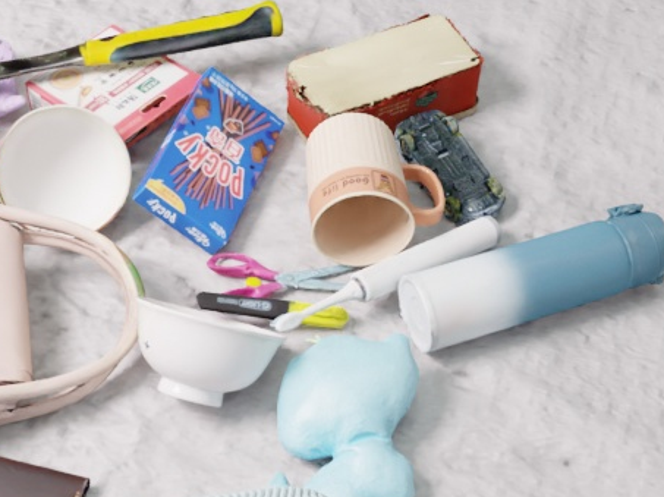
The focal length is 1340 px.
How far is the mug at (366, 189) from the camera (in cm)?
112.1
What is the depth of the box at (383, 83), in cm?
121.1
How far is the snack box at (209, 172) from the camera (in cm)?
115.6
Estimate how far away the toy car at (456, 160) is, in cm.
116.8
